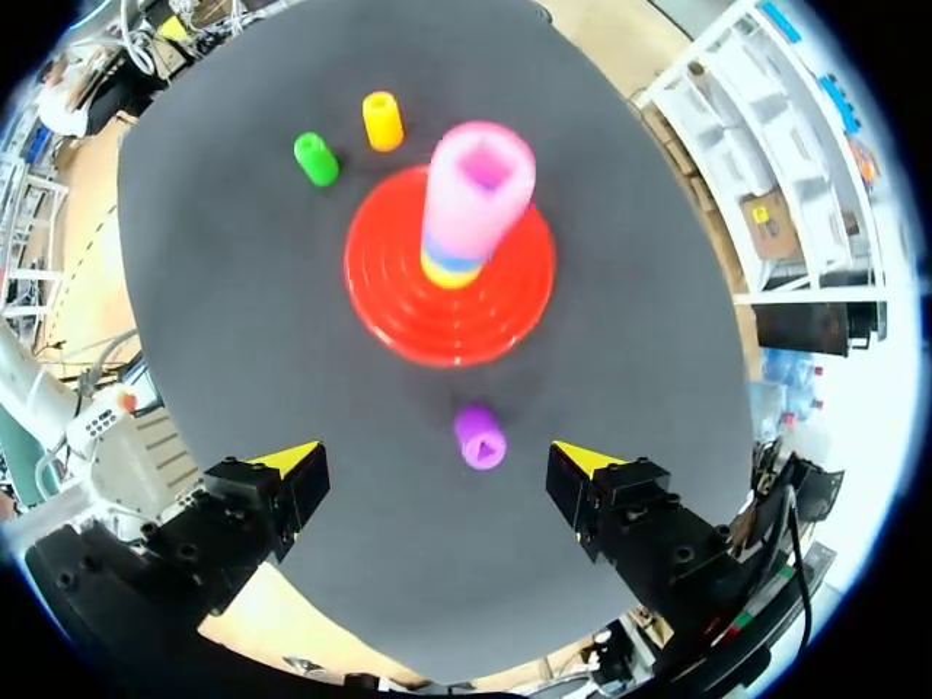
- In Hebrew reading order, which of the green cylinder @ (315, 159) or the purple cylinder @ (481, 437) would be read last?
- the green cylinder
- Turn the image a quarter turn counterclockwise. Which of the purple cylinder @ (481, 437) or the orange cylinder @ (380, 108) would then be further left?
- the orange cylinder
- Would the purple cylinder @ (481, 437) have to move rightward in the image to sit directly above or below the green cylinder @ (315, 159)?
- no
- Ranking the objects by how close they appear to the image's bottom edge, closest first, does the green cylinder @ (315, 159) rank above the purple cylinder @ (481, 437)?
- no
